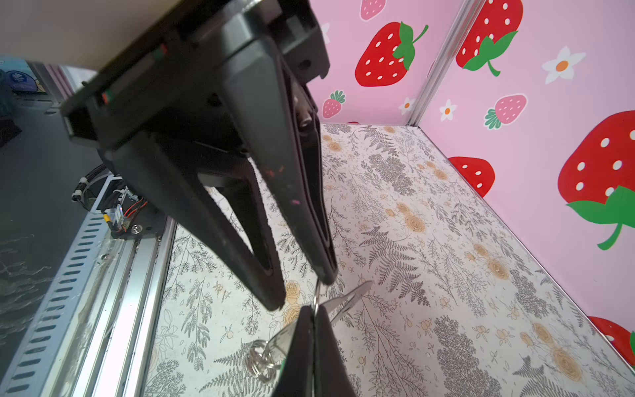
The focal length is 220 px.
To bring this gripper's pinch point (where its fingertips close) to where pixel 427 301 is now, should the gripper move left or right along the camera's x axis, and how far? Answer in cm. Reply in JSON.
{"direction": "right", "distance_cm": 19.3}

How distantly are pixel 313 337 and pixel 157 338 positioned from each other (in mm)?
313

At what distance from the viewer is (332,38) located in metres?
0.603

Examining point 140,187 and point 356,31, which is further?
point 356,31

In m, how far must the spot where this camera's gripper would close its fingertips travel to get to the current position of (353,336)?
0.275

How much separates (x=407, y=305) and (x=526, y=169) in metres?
0.438

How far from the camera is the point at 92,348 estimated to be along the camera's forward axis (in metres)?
0.264

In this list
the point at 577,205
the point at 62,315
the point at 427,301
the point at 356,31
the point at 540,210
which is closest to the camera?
the point at 62,315

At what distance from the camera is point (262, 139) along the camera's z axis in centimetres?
7.4

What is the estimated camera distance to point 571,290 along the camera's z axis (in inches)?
17.87

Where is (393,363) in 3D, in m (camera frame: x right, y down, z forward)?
(0.110, 0.221, 0.308)

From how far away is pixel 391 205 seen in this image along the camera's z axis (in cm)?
51.2

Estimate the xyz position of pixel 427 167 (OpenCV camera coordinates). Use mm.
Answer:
(324, -69, 636)

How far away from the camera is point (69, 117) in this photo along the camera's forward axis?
0.082 m

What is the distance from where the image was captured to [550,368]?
34.1 centimetres

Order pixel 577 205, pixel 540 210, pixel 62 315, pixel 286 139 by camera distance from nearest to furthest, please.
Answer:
pixel 286 139 → pixel 62 315 → pixel 577 205 → pixel 540 210

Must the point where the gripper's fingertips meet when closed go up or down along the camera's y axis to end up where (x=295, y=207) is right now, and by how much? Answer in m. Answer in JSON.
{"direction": "up", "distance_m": 0.046}

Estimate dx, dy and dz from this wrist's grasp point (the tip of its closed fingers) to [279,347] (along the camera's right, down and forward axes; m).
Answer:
(-0.043, 0.137, 0.193)

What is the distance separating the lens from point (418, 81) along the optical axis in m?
0.748

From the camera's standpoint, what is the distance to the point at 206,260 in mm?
357

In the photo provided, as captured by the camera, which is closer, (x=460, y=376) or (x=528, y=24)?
(x=460, y=376)

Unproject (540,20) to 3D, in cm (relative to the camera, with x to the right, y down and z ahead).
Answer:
(49.6, -35.4, 48.6)

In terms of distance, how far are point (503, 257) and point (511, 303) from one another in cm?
10.0

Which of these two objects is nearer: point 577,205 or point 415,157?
point 577,205

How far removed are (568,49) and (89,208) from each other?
0.944 meters

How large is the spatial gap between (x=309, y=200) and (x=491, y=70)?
2.454ft

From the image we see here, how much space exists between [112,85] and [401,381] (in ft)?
1.297
